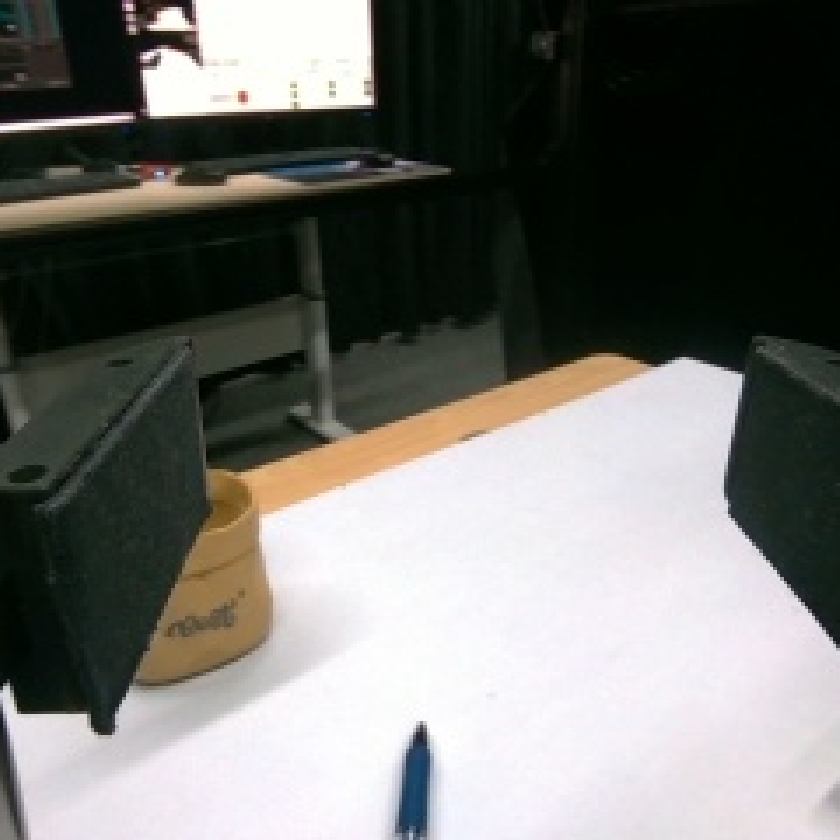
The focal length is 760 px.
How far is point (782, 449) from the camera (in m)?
0.101
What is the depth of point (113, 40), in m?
1.520
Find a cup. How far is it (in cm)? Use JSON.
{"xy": [208, 596], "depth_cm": 35.5}
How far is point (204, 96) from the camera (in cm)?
168.5
